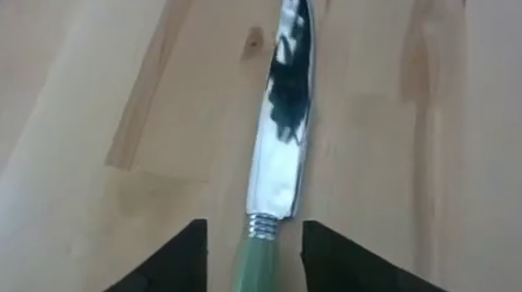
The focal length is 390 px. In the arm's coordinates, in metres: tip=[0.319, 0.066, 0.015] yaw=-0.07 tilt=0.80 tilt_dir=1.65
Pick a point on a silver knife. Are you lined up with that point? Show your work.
Silver knife: at (271, 189)
Spot straight below the gripper: (261, 253)
Error right in the image ≈ 0.004 m
Error up in the image ≈ 0.022 m
Image right, in the arm's axes = (cos(yaw), sin(yaw)) = (cos(-0.07), sin(-0.07)) = (0.998, -0.070)
Image up, in the arm's axes = (-sin(yaw), cos(yaw)) = (0.070, 0.998)
Move = error right × image right + error up × image up = 0.004 × (0.998, -0.070) + 0.022 × (0.070, 0.998) = (0.006, 0.022) m
Goal = tip + move = (0.319, 0.066) + (0.006, 0.022) = (0.325, 0.088) m
Distance to move = √(0.006² + 0.022²) = 0.023 m
Lined up (within 0.02 m)? 0.023 ≥ 0.02, so no
